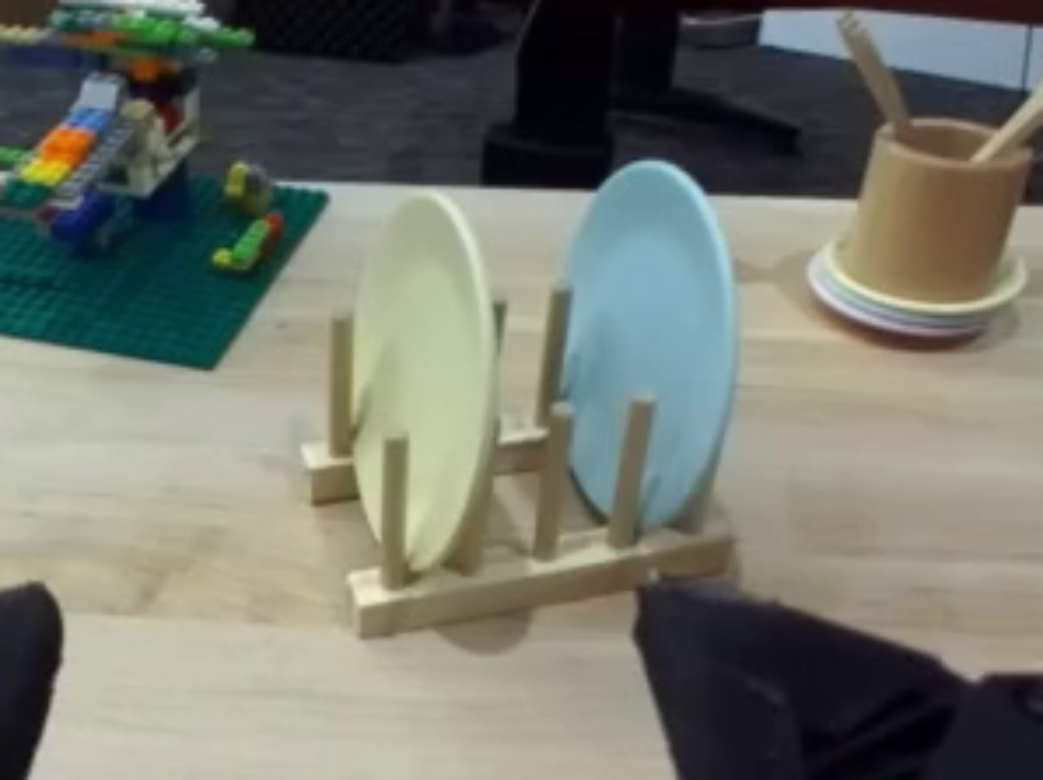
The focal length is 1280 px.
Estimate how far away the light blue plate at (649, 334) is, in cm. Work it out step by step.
True size ≈ 11.1 cm
Opposite edges: (649, 162), (649, 529)
Size in the image = 529 − 162 = 367 px
Distance from the camera = focal length × true size / size in the image = 1280 × 11.1 / 367 = 38.7 cm
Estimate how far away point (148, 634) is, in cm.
39.9
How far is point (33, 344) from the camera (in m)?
0.527
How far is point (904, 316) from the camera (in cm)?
51.3
